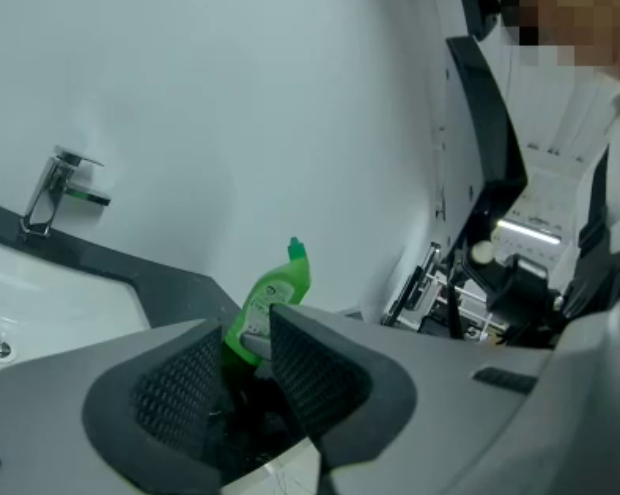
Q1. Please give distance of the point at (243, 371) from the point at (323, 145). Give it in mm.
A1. approx 809 mm

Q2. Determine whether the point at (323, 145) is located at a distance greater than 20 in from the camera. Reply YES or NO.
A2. YES

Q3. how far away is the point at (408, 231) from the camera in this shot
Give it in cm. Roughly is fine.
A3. About 268 cm from the camera.

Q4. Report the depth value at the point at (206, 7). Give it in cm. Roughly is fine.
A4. Its depth is about 33 cm.

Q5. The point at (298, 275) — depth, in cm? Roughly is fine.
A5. Looks like 41 cm.

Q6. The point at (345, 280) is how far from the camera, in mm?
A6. Roughly 1657 mm from the viewpoint.

